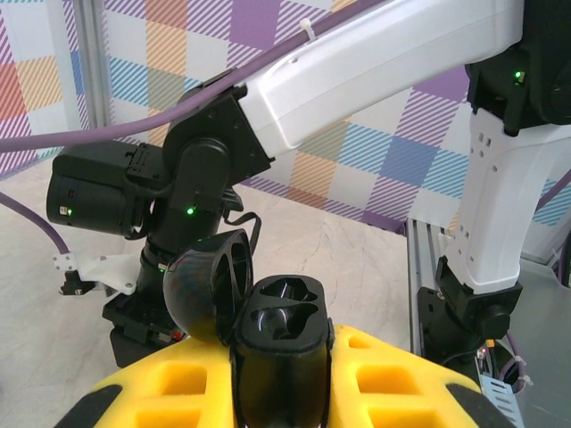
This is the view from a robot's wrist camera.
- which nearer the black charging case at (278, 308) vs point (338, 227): the black charging case at (278, 308)
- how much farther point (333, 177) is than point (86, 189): 50.0 cm
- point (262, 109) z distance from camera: 22.2 cm
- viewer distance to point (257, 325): 7.8 cm
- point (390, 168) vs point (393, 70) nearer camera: point (393, 70)
